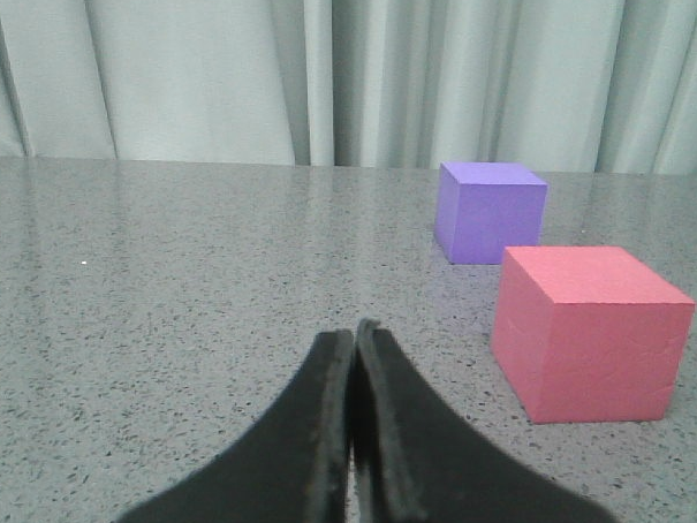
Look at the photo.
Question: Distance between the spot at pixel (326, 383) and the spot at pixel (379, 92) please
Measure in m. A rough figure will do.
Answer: 0.58 m.

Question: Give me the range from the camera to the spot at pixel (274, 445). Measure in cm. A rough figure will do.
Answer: 7 cm.

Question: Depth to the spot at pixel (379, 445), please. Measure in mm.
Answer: 79 mm.

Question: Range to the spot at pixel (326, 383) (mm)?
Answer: 94 mm.

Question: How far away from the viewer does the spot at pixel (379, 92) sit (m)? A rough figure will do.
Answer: 0.63 m.

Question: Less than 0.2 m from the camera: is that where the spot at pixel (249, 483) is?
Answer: Yep.

